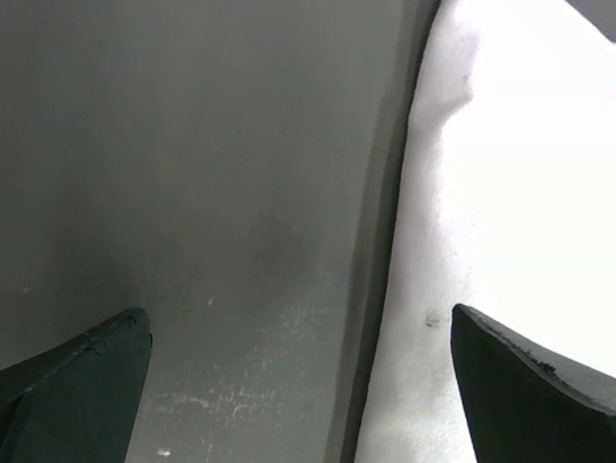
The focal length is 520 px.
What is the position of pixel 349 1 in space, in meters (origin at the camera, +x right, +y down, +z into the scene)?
(0.014, -0.078, 0.179)

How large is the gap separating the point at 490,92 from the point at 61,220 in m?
0.14

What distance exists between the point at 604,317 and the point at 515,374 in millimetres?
149

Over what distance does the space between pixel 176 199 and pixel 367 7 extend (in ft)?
0.31

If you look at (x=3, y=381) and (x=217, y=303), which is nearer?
(x=3, y=381)

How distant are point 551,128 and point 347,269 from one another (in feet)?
0.31

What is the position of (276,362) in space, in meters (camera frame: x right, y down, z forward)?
(-0.011, 0.045, 0.177)

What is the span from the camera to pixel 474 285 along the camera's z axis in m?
0.18

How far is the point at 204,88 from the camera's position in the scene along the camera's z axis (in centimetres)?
15.6

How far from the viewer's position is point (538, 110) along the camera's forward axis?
195 millimetres

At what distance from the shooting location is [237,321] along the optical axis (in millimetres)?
168

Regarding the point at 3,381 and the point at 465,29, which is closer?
the point at 3,381

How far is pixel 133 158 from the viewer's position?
0.15 metres

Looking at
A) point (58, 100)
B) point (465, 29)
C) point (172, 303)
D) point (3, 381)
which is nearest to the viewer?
point (3, 381)

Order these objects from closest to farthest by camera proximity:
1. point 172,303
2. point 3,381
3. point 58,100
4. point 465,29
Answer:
point 3,381, point 58,100, point 172,303, point 465,29

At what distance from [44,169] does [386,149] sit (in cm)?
11.5

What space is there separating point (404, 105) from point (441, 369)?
0.10 meters

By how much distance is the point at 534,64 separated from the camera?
0.638 feet

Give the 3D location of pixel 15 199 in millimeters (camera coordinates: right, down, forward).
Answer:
(-76, -8, 132)

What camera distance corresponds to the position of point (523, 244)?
19.4cm

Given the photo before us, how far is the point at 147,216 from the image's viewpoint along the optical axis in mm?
150

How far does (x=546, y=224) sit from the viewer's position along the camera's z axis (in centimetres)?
19.9
